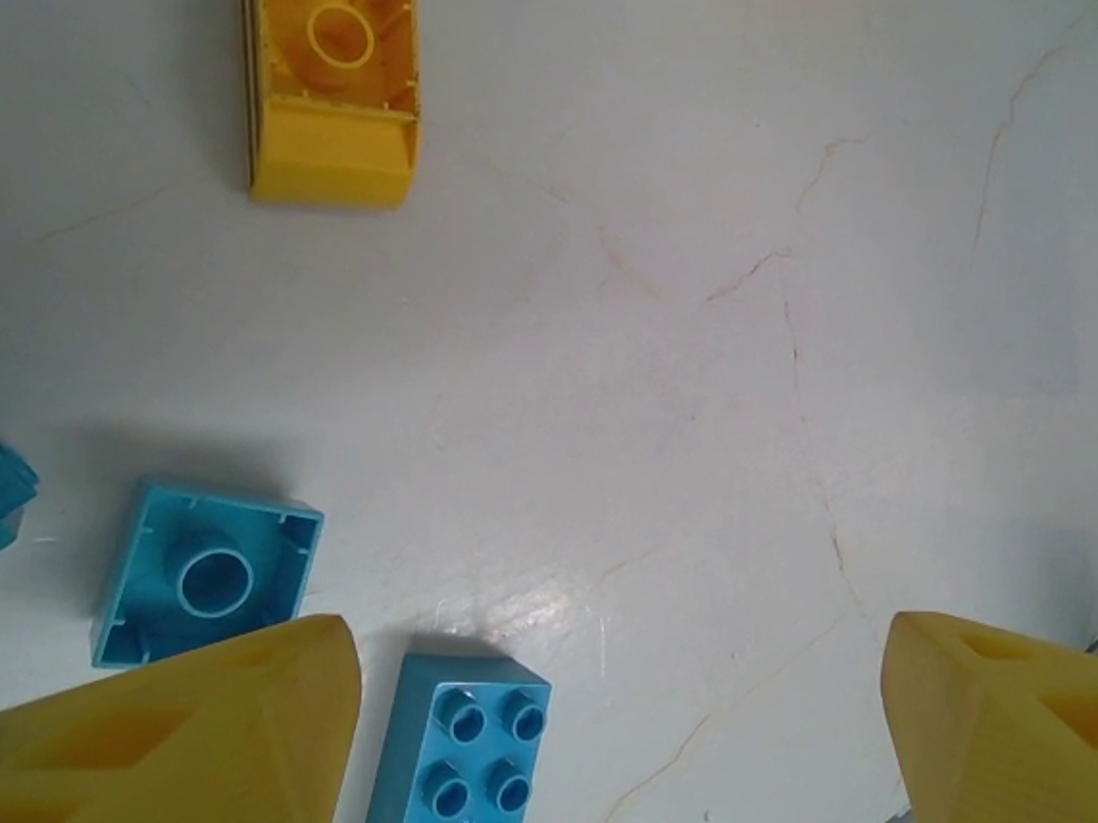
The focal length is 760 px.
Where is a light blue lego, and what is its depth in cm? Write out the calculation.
Pixel: (214, 564)
Opposite edges: (115, 570), (299, 602)
Size in pixels = sqrt((299 - 115)^2 + (602 - 570)^2) = 187 px
Actual size: about 3.2 cm
Distance from the camera = focal length * actual size / size in pixels = 760 * 3.2 / 187 = 13.0 cm
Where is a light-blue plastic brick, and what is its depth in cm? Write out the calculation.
Pixel: (14, 479)
Opposite edges: (14, 452), (14, 539)
Size in pixels = 539 - 452 = 87 px
Actual size: about 1.4 cm
Distance from the camera = focal length * actual size / size in pixels = 760 * 1.4 / 87 = 12.2 cm
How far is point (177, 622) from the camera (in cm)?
13.8
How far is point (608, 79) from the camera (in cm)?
21.5
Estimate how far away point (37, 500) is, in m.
0.14
